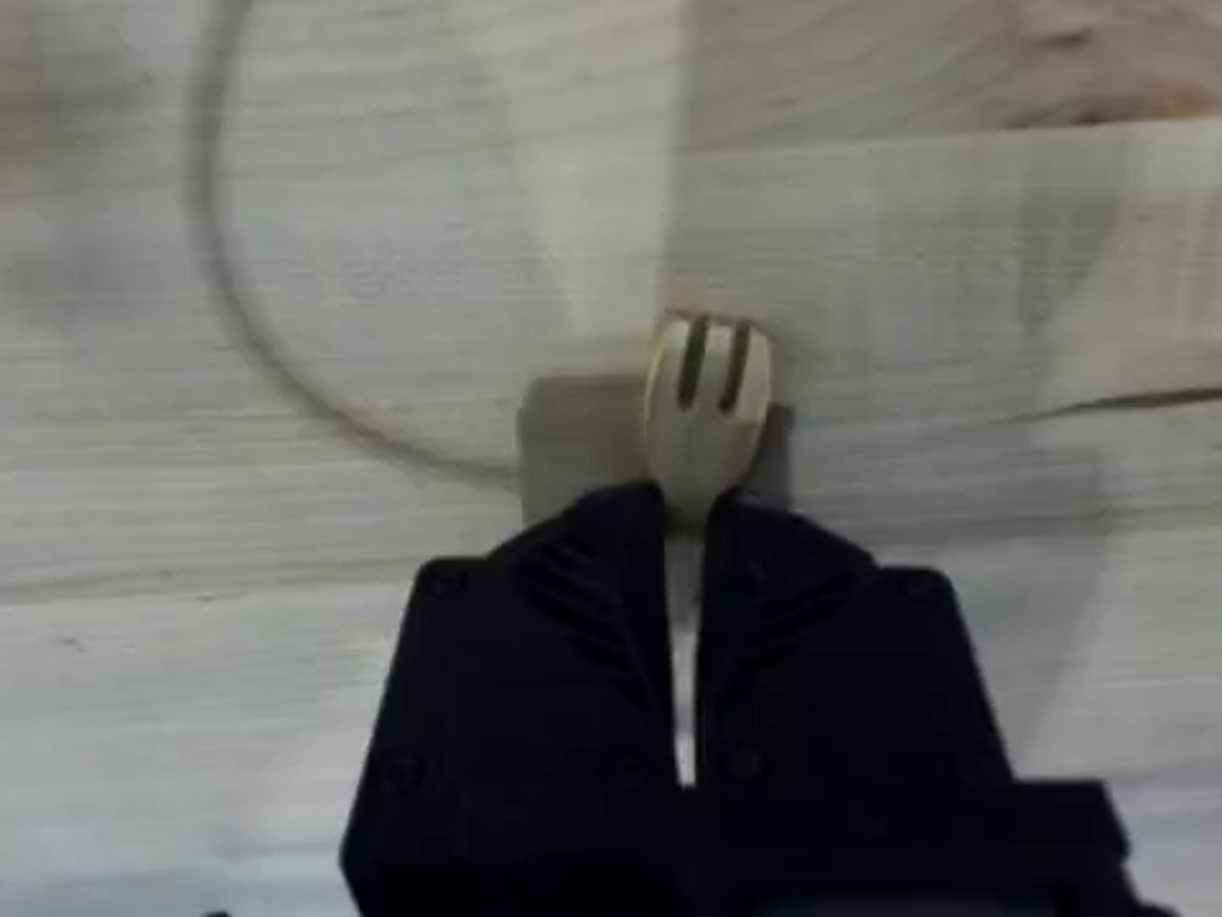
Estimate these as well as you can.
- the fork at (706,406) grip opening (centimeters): 3
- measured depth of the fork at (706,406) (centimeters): 20
